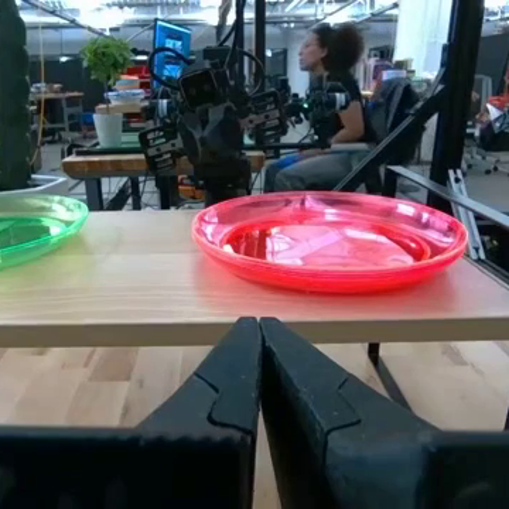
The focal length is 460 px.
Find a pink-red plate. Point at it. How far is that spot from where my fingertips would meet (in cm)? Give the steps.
Where the fingertips would meet: at (263, 338), depth ≈ 11.0 cm
Pink-red plate: at (328, 242), depth ≈ 30.2 cm
Ahead = object depth - fingertip depth = 30.2 - 11.0 = 19.2 cm
Right of the fingertips ≈ 6.1 cm
Down from the fingertips ≈ -2.9 cm
Total distance = √(ahead² + right² + down²) = √(19.2² + 6.1² + (-2.9)²) = 20.4 cm
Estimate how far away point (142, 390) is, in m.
0.40
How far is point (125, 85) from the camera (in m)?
2.16
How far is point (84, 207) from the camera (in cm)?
34.8
